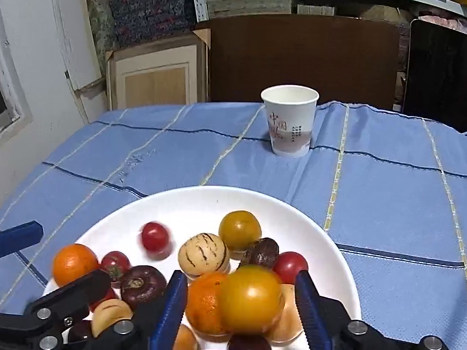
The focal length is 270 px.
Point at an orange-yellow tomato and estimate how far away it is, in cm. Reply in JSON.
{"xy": [251, 300], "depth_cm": 14.0}
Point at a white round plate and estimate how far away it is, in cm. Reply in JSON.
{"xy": [172, 208], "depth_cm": 26.2}
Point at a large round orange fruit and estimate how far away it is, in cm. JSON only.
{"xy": [75, 261], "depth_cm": 18.5}
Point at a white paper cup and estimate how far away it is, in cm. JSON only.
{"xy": [289, 104], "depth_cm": 29.0}
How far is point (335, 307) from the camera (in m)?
0.089
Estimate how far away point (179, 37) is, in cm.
104.0
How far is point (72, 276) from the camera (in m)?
0.179
